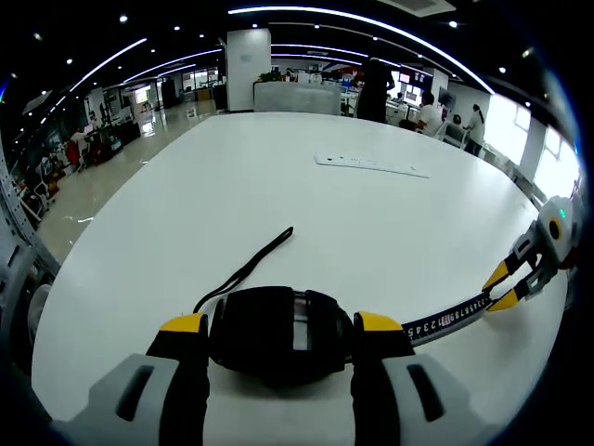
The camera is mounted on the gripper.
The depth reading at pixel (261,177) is 35 centimetres.
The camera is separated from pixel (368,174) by 38 centimetres.
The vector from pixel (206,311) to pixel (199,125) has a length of 82 centimetres.
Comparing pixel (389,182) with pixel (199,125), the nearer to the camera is pixel (389,182).
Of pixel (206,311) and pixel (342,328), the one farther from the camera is pixel (206,311).
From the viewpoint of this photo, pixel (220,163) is 40 centimetres away.
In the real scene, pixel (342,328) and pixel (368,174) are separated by 36 centimetres, point to point.
